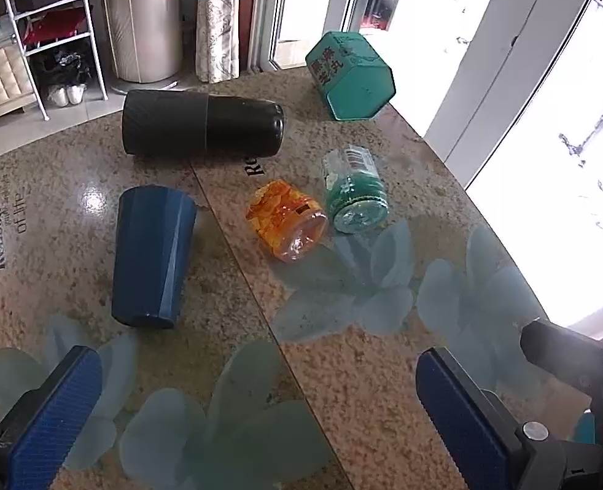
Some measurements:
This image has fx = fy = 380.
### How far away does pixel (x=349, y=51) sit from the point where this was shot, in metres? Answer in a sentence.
The distance between the lens and pixel (x=349, y=51) is 0.443 m.

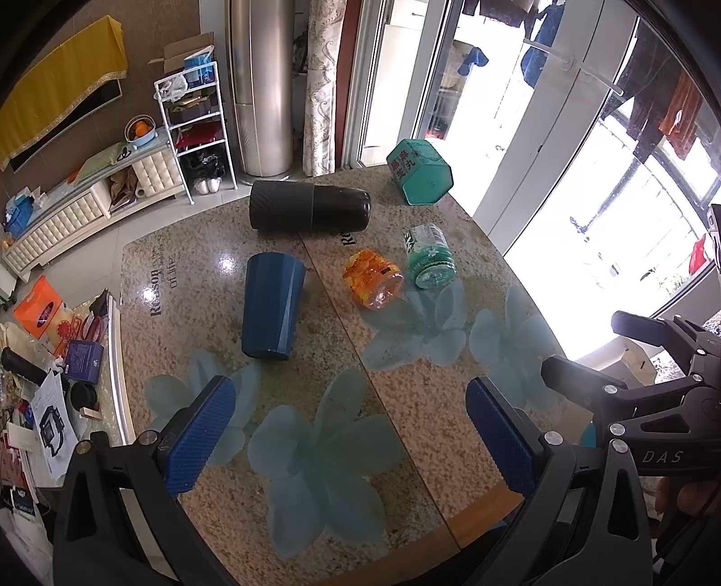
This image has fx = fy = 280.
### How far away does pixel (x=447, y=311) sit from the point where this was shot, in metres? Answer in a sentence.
The distance between the lens and pixel (x=447, y=311) is 0.393 m.

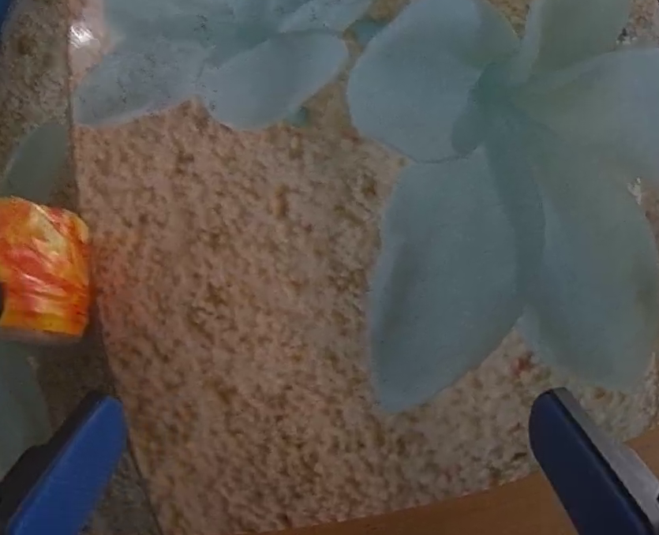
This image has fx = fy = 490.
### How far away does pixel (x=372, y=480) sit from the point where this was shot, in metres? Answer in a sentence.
The distance between the lens and pixel (x=372, y=480) is 0.202 m.

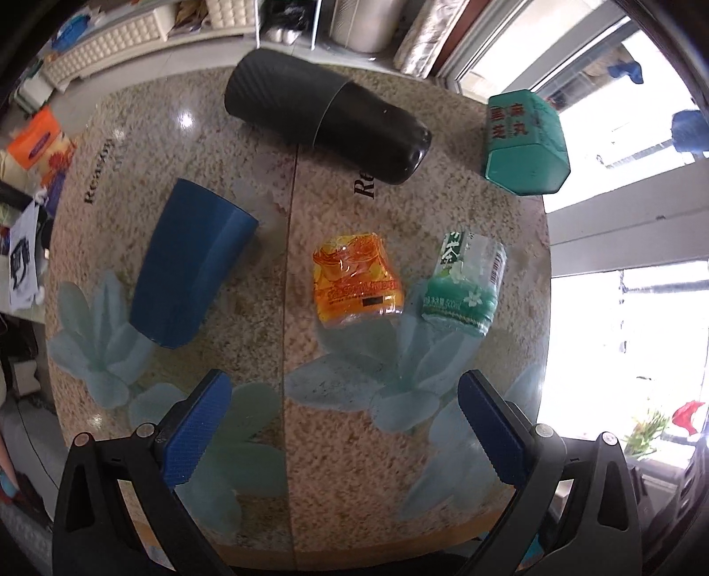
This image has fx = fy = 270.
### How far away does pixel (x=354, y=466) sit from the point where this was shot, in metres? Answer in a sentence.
The distance between the lens and pixel (x=354, y=466) is 0.237 m.

